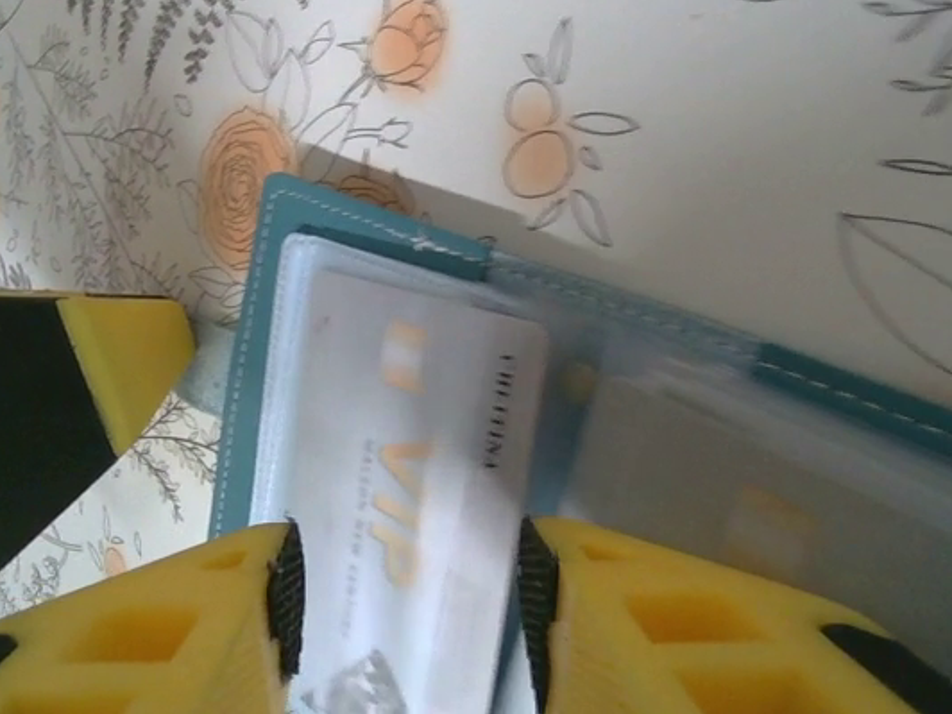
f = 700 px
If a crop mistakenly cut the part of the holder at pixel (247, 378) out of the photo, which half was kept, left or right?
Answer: right
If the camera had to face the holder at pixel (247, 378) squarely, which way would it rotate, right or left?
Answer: left
